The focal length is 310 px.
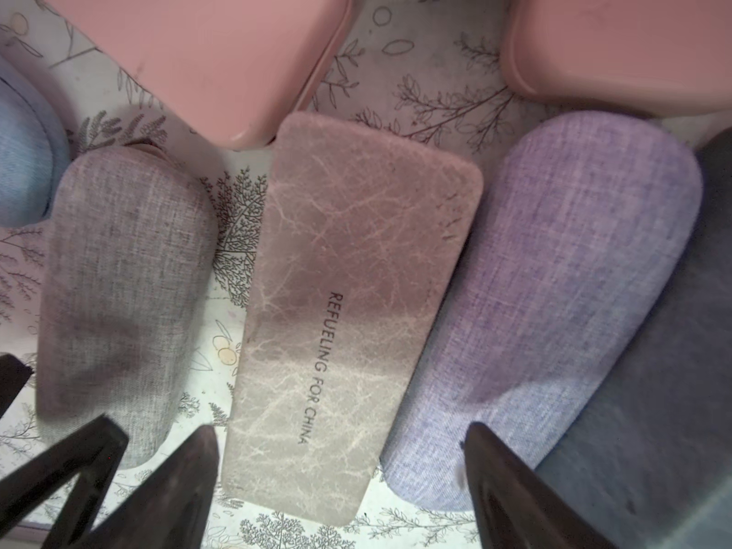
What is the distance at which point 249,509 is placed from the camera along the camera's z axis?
0.181 metres

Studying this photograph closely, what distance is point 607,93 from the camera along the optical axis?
0.108 meters

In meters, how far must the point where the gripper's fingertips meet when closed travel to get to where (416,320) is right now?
0.050

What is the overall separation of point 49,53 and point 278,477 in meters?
0.193

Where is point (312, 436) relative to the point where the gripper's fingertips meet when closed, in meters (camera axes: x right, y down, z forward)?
(-0.016, 0.015, 0.036)

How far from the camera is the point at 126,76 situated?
0.118 m

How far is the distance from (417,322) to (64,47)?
0.176 m

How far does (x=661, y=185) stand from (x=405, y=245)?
7.7 centimetres

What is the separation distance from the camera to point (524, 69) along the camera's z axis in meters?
0.110

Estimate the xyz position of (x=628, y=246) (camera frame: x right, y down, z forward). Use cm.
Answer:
(8.2, -0.8, 10.5)

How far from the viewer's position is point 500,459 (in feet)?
0.264

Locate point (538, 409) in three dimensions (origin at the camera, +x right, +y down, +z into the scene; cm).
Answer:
(6.7, 5.0, 12.8)

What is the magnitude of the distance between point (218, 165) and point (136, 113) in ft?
0.126

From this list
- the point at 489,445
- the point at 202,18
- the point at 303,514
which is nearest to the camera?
the point at 489,445

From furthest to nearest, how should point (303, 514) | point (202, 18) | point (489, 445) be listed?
1. point (303, 514)
2. point (202, 18)
3. point (489, 445)

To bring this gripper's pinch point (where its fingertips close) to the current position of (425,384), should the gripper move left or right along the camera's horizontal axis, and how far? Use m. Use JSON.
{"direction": "right", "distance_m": 0.032}

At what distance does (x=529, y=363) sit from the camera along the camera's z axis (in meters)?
0.122

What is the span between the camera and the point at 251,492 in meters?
0.136

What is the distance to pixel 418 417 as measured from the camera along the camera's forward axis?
134 millimetres

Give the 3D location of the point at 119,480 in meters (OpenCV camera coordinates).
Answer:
(-0.153, 0.119, 0.179)

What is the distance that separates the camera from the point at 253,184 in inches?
5.23

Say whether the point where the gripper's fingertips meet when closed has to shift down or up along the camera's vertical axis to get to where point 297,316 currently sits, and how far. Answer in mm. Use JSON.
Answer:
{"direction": "up", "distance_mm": 35}

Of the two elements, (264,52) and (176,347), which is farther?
(176,347)

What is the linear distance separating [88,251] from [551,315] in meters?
0.187

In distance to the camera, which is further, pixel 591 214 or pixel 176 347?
pixel 176 347

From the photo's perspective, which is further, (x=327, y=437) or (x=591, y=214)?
(x=327, y=437)

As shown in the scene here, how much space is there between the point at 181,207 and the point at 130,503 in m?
0.100
